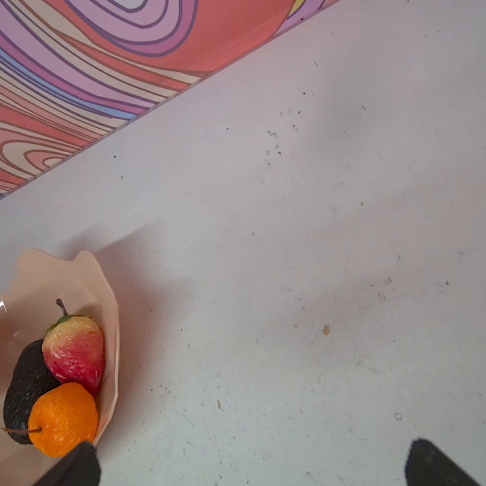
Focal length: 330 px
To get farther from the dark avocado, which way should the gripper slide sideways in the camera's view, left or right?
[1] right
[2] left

[1]

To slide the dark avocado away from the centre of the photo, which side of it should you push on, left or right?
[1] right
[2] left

[1]

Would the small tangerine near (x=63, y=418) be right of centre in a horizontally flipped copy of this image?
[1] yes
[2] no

[1]

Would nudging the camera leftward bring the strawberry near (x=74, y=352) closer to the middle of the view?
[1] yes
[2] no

[1]

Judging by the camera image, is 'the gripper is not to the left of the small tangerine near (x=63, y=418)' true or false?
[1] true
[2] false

[1]

